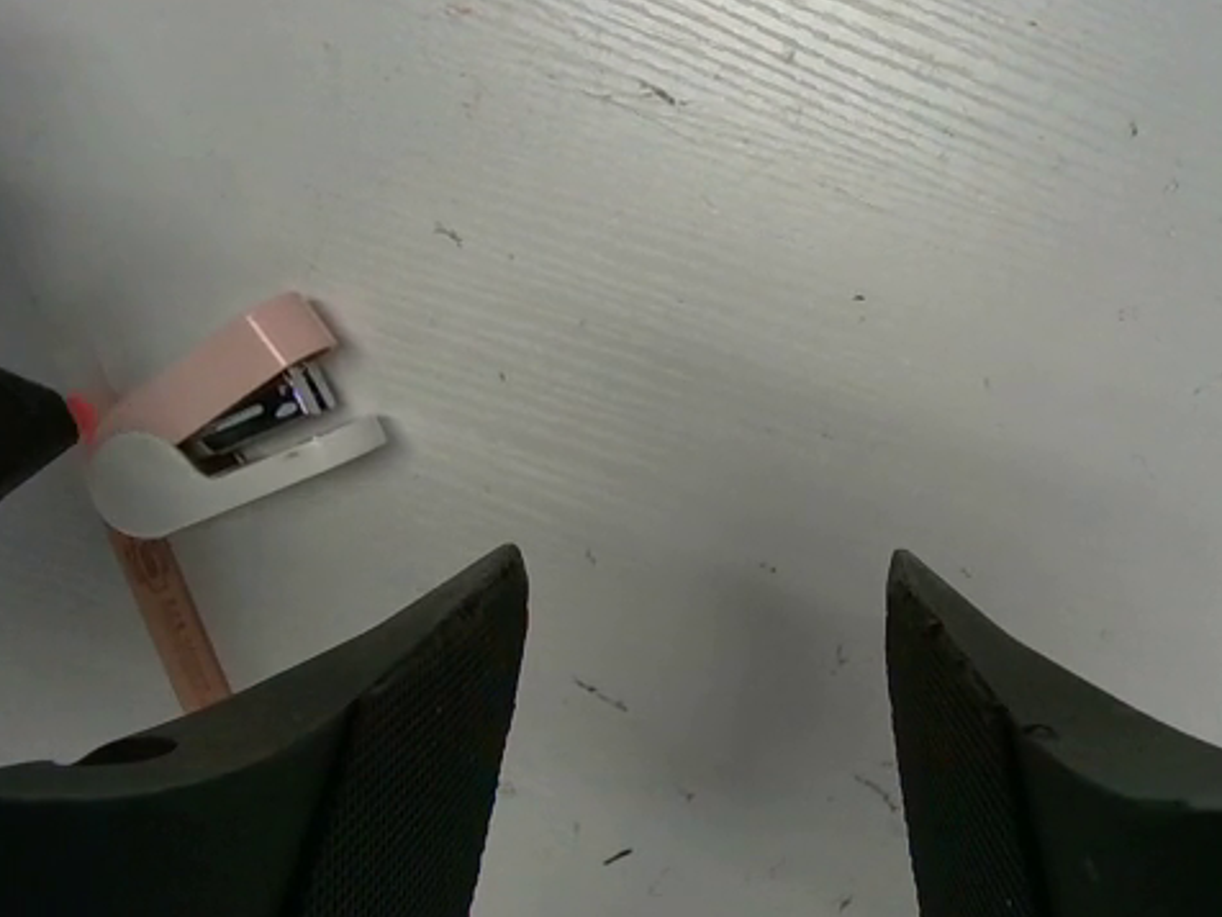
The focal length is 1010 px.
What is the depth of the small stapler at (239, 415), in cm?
23.4
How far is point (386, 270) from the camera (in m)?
0.25
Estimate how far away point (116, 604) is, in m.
0.27
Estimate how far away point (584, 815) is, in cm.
28.0
